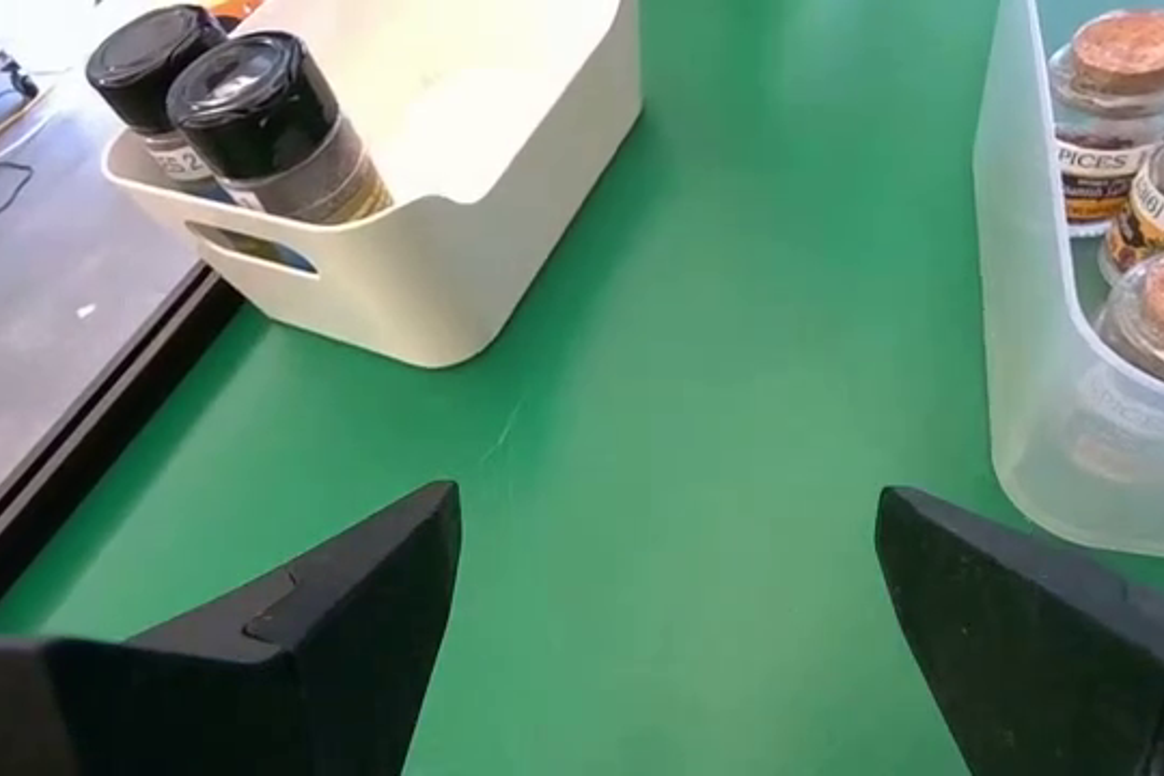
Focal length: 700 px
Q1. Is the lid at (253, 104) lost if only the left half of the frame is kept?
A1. No

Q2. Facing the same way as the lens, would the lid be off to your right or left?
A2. Left

